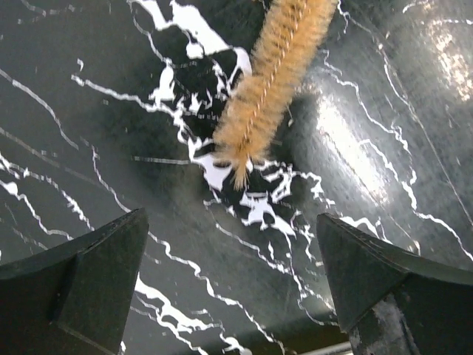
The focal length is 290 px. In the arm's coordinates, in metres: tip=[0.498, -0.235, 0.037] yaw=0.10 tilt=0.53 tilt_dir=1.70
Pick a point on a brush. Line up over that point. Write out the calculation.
Brush: at (296, 24)
Spot straight below the gripper: (235, 202)
Offset right in the image: about 0.026 m
Offset up in the image: about 0.090 m
Image right, in the arm's axes = (cos(yaw), sin(yaw)) = (cos(0.10), sin(0.10)) = (0.995, 0.100)
Image up, in the arm's axes = (-sin(yaw), cos(yaw)) = (-0.100, 0.995)
Move = offset right * image right + offset up * image up = 0.026 * (0.995, 0.100) + 0.090 * (-0.100, 0.995) = (0.017, 0.092) m
New position = tip + move = (0.498, -0.235) + (0.017, 0.092) = (0.515, -0.143) m
Length of the move = sqrt(0.017^2 + 0.092^2) = 0.094 m
Lined up already (within 0.02 m)? 0.094 >= 0.02, so no
